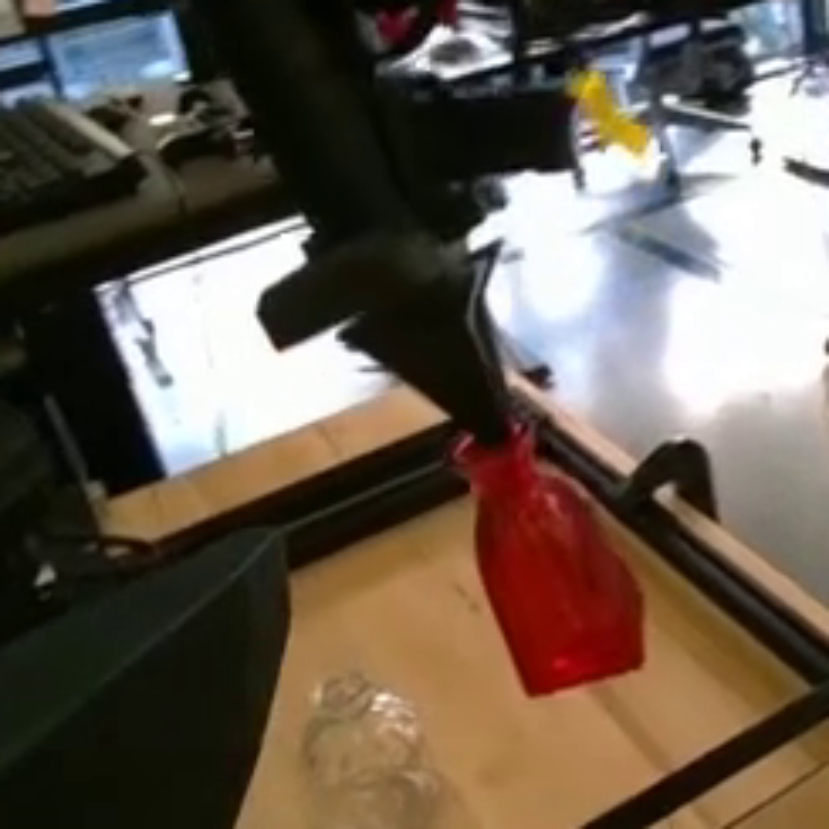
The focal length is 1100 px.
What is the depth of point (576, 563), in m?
0.431
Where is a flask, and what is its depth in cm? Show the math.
Location: (563, 590)
Opposite edges: (503, 444), (597, 680)
Apparent size = √((597 - 503)² + (680 - 444)²) = 254 px
True size ≈ 10.3 cm
Distance = focal length × true size / apparent size = 1100 × 10.3 / 254 = 44.6 cm
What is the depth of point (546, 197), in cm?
384.4
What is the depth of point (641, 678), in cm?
60.6
